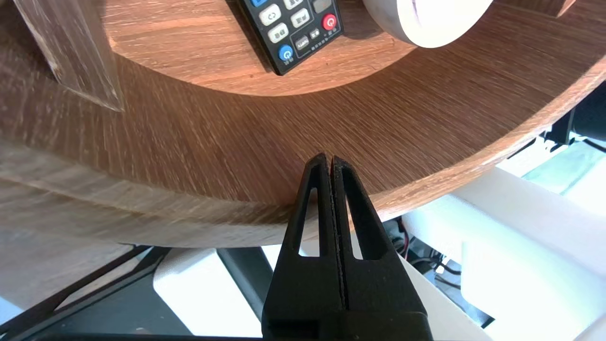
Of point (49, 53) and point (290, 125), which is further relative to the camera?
point (290, 125)

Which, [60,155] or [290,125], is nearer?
[60,155]

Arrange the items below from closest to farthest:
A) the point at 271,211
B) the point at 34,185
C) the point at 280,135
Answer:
the point at 34,185 < the point at 271,211 < the point at 280,135

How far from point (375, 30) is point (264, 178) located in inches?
5.82

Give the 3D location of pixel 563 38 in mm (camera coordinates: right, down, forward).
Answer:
(160, -83, 188)

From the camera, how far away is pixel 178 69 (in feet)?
0.549

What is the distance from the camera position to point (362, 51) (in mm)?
216

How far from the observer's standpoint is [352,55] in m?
0.213

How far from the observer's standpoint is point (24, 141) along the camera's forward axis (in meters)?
0.063

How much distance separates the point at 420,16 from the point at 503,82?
8.3 cm

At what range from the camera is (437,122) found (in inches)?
7.33

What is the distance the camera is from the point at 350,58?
0.702 feet

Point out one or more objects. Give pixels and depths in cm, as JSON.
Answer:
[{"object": "dish", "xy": [426, 18], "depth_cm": 15.1}, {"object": "remote control", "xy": [289, 29], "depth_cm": 16.5}]

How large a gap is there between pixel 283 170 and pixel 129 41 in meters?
0.100

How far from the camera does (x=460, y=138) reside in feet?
0.572

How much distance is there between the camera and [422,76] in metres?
0.218

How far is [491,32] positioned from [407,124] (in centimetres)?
10.2

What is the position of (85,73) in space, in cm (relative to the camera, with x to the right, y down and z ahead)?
(-6.6, -3.0, 9.2)
